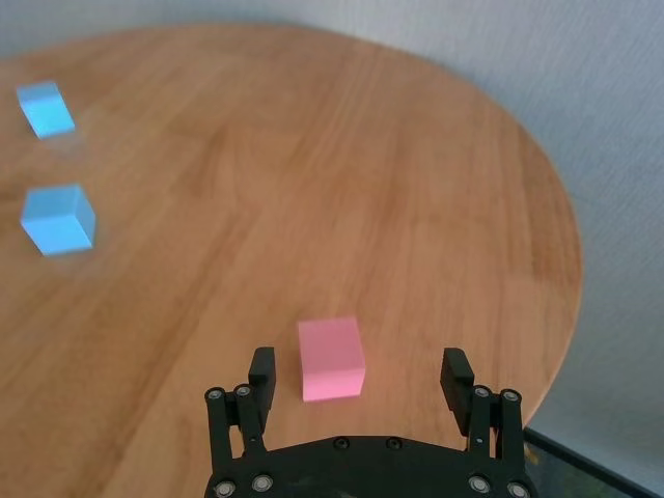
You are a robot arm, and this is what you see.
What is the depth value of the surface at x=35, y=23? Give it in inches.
33.0 inches
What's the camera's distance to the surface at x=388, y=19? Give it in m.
0.496 meters
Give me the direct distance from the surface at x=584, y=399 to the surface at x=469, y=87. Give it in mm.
648 millimeters
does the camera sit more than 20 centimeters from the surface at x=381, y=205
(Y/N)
Y
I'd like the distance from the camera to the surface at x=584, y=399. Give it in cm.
76.7 centimeters
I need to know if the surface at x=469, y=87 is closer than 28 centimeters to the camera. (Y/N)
N
